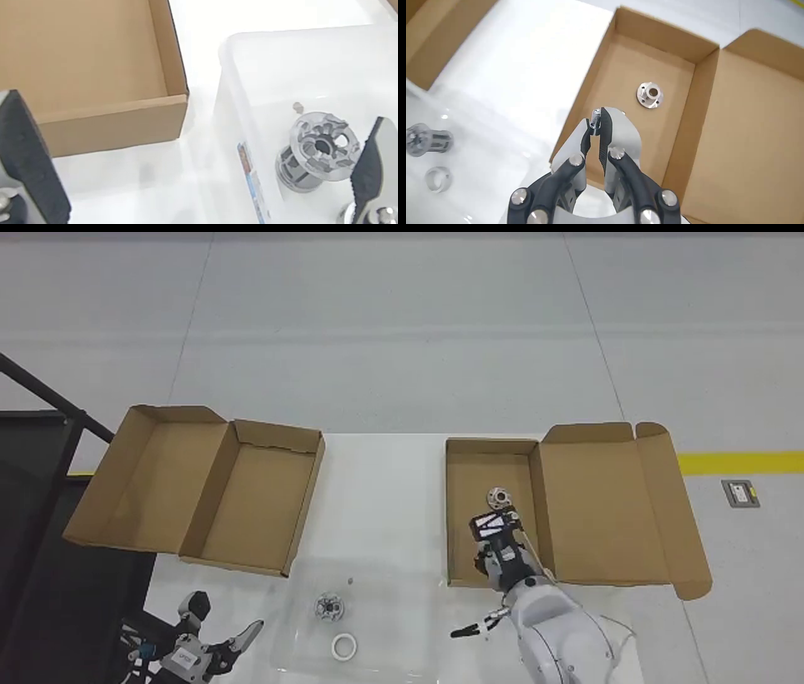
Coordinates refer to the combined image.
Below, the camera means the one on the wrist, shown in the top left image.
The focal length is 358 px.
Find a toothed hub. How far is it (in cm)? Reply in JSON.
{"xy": [318, 152], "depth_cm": 27.5}
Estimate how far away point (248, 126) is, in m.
0.23
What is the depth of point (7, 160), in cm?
9.0
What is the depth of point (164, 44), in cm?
32.7
